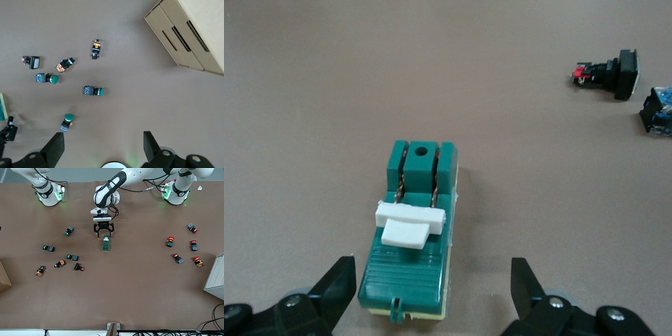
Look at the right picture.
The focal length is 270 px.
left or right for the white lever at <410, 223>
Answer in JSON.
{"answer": "left"}
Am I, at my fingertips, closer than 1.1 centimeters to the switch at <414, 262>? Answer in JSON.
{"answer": false}
